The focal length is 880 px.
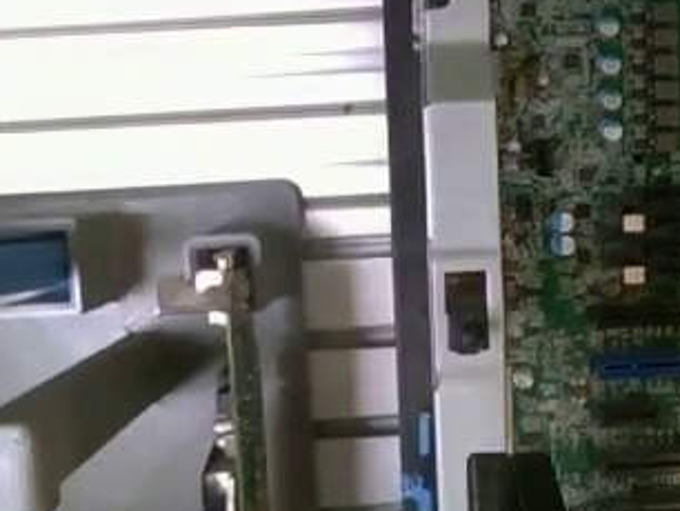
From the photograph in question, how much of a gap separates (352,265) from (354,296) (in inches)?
0.53

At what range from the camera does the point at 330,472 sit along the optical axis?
39.1 cm

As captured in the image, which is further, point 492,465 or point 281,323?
point 281,323

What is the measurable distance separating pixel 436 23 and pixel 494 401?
0.308 ft

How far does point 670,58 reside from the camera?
33.2 cm

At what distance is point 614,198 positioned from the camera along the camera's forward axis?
34.5 centimetres

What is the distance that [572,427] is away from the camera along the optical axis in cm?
35.7

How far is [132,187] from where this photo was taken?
0.384 meters

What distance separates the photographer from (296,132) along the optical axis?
1.244 feet

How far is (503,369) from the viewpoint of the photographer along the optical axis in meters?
0.207

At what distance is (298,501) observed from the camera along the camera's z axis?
0.386m

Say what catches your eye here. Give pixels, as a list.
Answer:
- grey holder (181, 238)

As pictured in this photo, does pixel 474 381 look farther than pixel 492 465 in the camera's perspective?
Yes

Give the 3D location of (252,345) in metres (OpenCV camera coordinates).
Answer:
(-0.031, 0.033, 0.331)

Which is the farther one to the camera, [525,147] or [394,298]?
[394,298]

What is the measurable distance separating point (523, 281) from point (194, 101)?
6.29 inches

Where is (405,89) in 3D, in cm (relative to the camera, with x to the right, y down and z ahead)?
(2.7, -6.7, 35.2)

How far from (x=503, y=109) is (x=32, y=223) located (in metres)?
0.201
